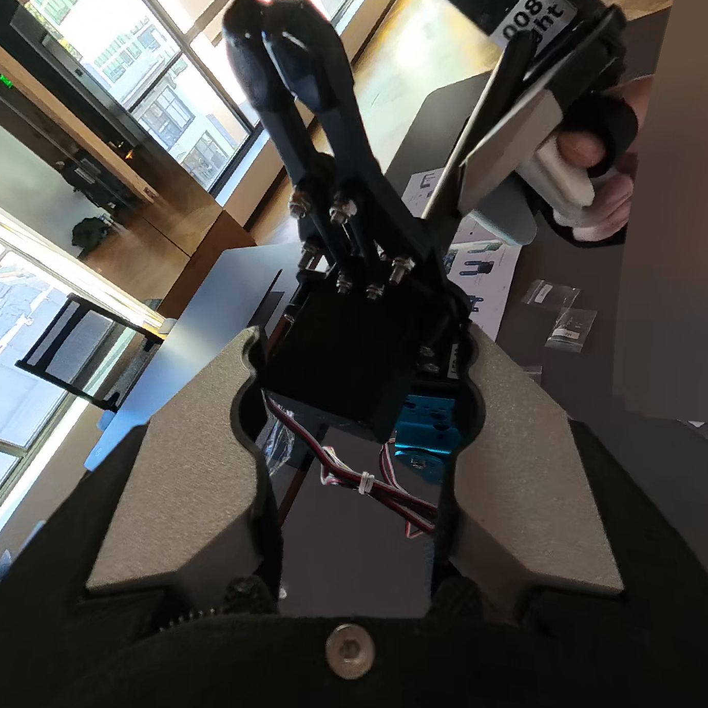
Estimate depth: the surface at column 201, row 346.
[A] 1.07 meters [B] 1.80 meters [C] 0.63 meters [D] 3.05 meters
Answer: [B]
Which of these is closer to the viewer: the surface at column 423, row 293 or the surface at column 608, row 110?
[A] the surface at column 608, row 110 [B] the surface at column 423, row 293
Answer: [B]
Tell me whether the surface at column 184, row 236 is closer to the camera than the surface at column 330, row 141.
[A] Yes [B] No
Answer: [B]
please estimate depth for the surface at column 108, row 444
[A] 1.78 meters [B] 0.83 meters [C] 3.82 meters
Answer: [A]
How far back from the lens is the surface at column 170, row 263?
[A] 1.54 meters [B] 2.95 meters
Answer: [B]
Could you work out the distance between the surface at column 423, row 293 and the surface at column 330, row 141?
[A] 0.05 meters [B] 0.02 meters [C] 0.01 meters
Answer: [A]
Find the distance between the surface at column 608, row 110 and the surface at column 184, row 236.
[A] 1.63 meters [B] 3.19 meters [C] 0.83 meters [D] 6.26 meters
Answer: [B]
